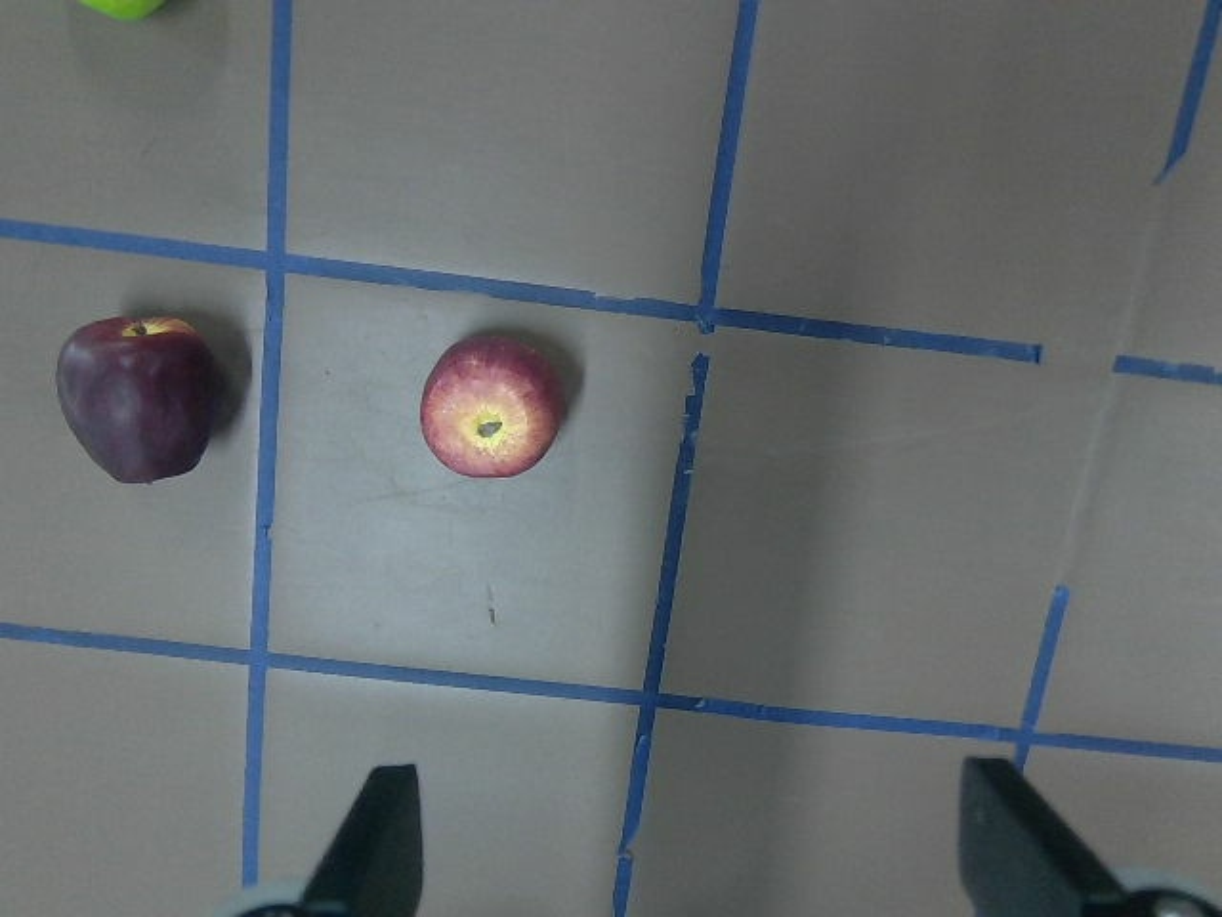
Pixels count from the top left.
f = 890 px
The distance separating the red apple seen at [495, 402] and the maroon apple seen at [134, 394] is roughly 17.8 centimetres.
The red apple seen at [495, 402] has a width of 7.0 centimetres.
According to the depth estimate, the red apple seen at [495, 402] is 44.2 centimetres from the camera.
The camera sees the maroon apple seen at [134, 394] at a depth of 43.8 centimetres.
